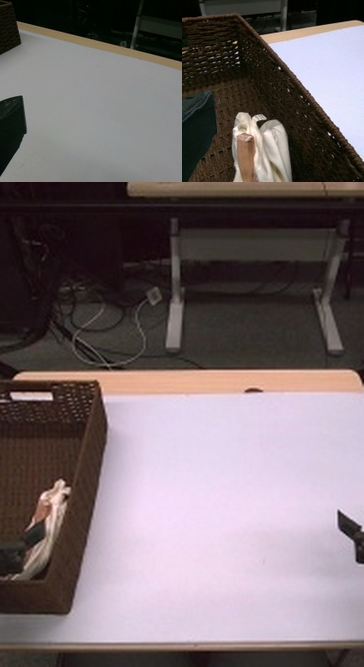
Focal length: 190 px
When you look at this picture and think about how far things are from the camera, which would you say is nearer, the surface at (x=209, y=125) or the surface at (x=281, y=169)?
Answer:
Between the surface at (x=209, y=125) and the surface at (x=281, y=169), the one closer to the camera is the surface at (x=209, y=125).
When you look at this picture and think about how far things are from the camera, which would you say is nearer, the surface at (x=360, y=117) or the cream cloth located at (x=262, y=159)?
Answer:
Between the surface at (x=360, y=117) and the cream cloth located at (x=262, y=159), the one closer to the camera is the cream cloth located at (x=262, y=159).
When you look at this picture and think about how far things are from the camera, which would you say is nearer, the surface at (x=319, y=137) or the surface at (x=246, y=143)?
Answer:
Between the surface at (x=319, y=137) and the surface at (x=246, y=143), the one closer to the camera is the surface at (x=319, y=137).
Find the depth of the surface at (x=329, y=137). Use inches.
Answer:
The surface at (x=329, y=137) has a depth from the camera of 6.1 inches.
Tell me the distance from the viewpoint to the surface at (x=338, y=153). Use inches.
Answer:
The picture puts the surface at (x=338, y=153) at a depth of 5.8 inches.
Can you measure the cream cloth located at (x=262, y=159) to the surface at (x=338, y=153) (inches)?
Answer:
In the real scene, the cream cloth located at (x=262, y=159) and the surface at (x=338, y=153) are separated by 3.6 inches, point to point.
